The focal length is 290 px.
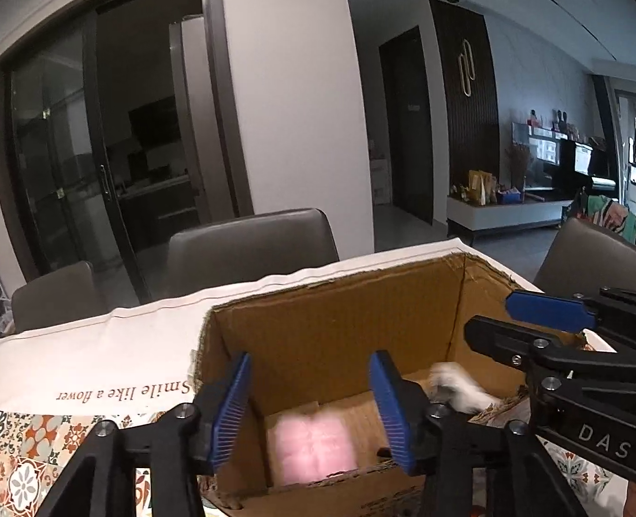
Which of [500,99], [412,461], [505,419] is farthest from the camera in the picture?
[500,99]

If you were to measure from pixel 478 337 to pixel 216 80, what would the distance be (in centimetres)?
134.5

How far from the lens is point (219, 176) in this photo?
132.2 centimetres

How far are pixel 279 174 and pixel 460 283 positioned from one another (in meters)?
1.14

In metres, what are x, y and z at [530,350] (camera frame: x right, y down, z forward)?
(0.083, 0.033, 0.085)

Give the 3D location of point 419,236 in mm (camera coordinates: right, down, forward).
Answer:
(948, -219, 2552)

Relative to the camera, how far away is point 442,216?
2.55 metres

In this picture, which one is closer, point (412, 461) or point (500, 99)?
point (412, 461)

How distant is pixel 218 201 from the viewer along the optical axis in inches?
54.98

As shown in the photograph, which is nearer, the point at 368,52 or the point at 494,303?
the point at 494,303

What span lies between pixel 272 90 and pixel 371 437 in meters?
1.29

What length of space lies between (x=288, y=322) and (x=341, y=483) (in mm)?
144

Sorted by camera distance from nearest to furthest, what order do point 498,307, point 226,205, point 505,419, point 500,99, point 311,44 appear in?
point 505,419 → point 498,307 → point 311,44 → point 226,205 → point 500,99

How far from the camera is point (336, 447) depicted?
0.713 feet

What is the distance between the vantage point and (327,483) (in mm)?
83

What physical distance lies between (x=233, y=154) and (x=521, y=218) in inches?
95.21

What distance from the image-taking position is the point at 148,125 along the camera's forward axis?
2.67 metres

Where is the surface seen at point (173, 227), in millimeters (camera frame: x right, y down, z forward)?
(-1633, -377, 2960)

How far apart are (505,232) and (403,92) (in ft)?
5.88

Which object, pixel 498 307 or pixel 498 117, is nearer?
pixel 498 307

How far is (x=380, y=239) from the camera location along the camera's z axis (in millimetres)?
2571

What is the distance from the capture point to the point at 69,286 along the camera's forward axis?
0.51 metres

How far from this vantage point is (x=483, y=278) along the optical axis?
0.720ft
